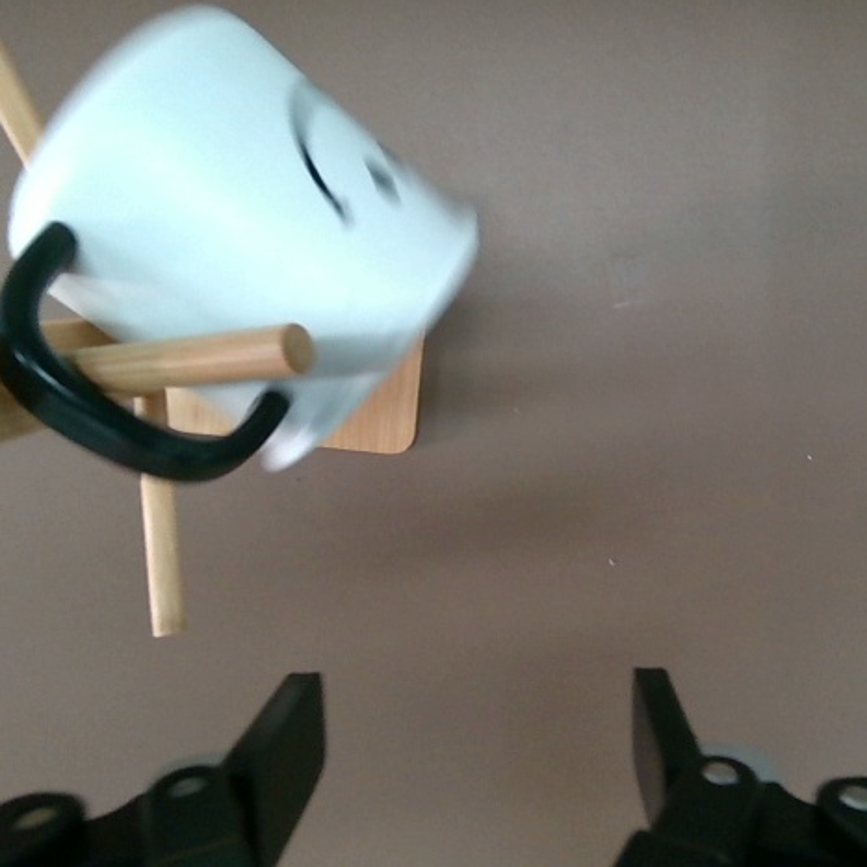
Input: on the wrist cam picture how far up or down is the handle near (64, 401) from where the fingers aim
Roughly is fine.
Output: Just 69 millimeters up.
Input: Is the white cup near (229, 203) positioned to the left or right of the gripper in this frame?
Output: Left, as far as I can tell.
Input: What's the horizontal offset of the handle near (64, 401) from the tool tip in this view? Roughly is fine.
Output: 81 millimeters to the left to line up with the handle near (64, 401).
